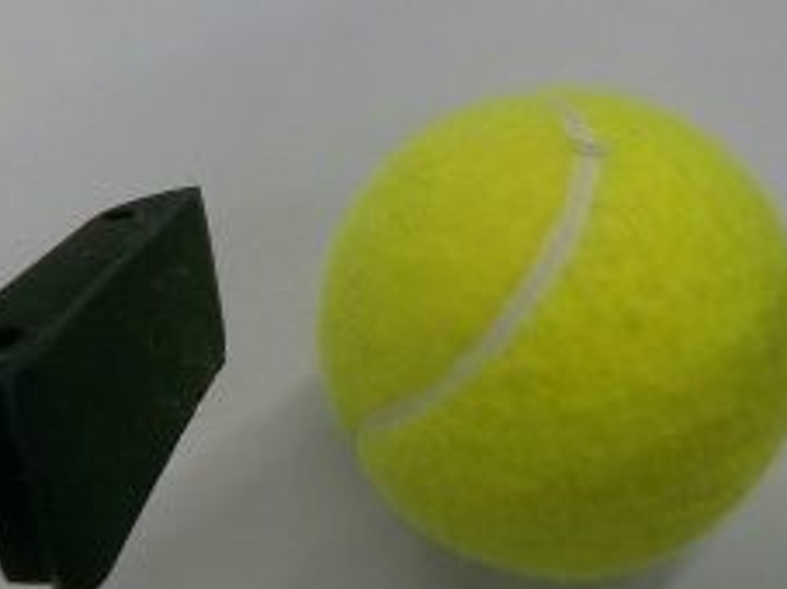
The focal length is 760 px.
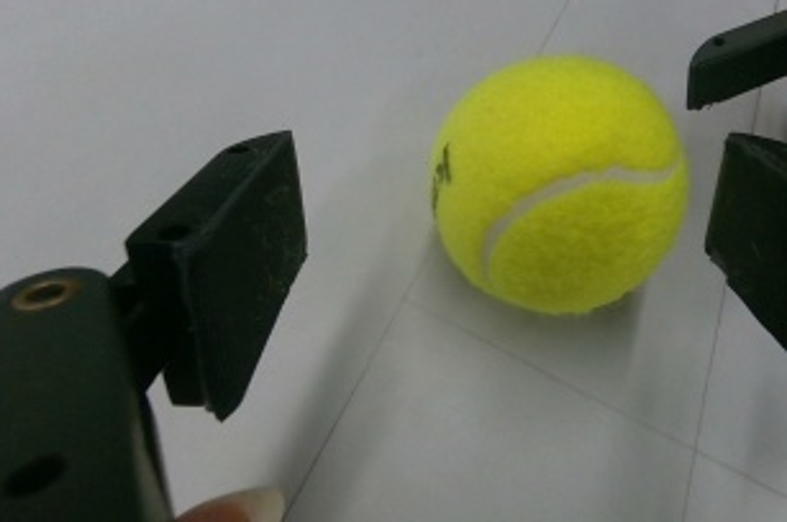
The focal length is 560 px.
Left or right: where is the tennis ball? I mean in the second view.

right

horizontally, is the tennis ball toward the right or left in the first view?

right

